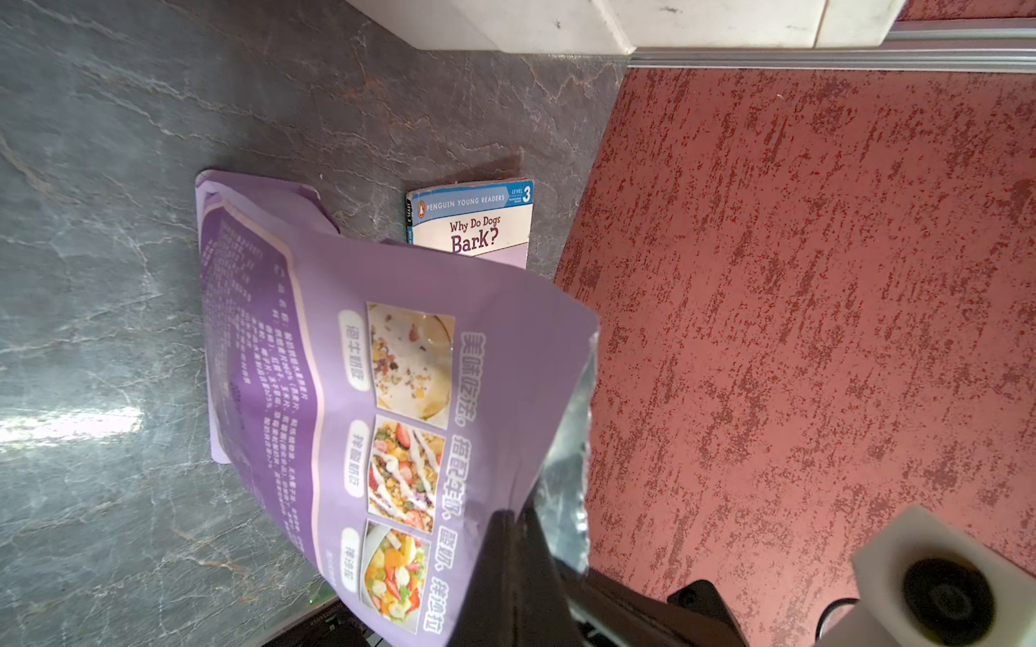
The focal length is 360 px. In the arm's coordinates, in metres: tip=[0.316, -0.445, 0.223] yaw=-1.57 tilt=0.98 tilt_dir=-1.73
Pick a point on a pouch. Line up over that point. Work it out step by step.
Pouch: at (392, 363)
Where the gripper would land: (381, 431)
Gap right in the picture ≈ 0.009 m
Gap up in the picture ≈ 0.023 m
Picture right, in the arm's axes = (cos(yaw), sin(yaw)) = (cos(-1.57), sin(-1.57)) = (0.001, -1.000)
Picture up, in the arm's axes = (-sin(yaw), cos(yaw)) = (1.000, 0.001)
Move = gap right · picture right + gap up · picture up = 0.009 · (0.001, -1.000) + 0.023 · (1.000, 0.001) = (0.023, -0.009) m
Goal = tip + move = (0.316, -0.445) + (0.023, -0.009) = (0.339, -0.454) m
Distance to move = √(0.023² + (-0.009)²) = 0.025 m
Lined up before the move (within 0.02 m)? 0.025 ≥ 0.02, so no
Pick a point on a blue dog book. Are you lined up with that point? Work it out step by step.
Blue dog book: at (476, 224)
Where the gripper would land: (381, 431)
Gap right in the picture ≈ 0.216 m
Gap up in the picture ≈ -0.029 m (measured parallel to the ground, though from here the point appears above the landing spot)
Picture right, in the arm's axes = (cos(yaw), sin(yaw)) = (cos(-1.57), sin(-1.57)) = (0.001, -1.000)
Picture up, in the arm's axes = (-sin(yaw), cos(yaw)) = (1.000, 0.001)
Move = gap right · picture right + gap up · picture up = 0.216 · (0.001, -1.000) + (-0.029) · (1.000, 0.001) = (-0.029, -0.216) m
Goal = tip + move = (0.316, -0.445) + (-0.029, -0.216) = (0.287, -0.661) m
Distance to move = √((-0.029)² + (-0.216)²) = 0.218 m
Lined up (within 0.02 m)? 0.218 ≥ 0.02, so no
